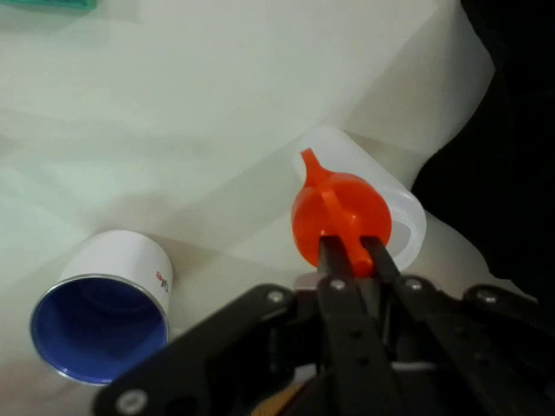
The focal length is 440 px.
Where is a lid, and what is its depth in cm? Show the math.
Pixel: (316, 211)
Endpoints: (293, 206), (392, 221)
Apparent size = sqrt((392 - 293)^2 + (221 - 206)^2) = 100 px
Real size ≈ 4.2 cm
Depth = focal length * real size / apparent size = 440 * 4.2 / 100 = 18.5 cm
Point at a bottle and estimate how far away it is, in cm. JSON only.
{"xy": [351, 152], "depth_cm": 29.5}
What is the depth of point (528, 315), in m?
0.111
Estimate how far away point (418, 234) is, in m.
0.246
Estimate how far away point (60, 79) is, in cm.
33.4
